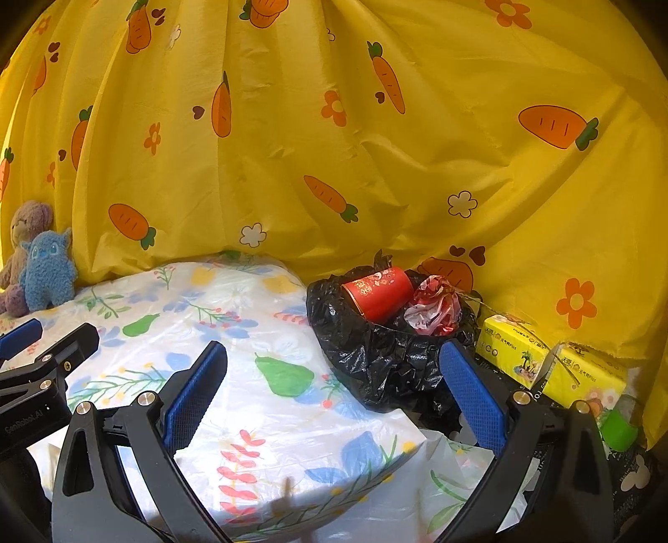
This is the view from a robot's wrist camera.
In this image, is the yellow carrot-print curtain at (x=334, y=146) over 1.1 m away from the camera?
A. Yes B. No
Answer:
B
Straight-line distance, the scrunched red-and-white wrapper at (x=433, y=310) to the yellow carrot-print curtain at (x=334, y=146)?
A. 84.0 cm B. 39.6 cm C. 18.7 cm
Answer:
B
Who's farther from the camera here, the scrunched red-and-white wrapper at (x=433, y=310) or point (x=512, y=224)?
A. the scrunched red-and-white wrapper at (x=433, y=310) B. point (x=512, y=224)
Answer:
B
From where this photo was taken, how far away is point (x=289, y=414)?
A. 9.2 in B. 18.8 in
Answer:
A
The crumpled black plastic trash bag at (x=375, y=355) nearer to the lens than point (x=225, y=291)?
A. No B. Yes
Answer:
B
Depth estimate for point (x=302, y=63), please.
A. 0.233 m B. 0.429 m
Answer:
B
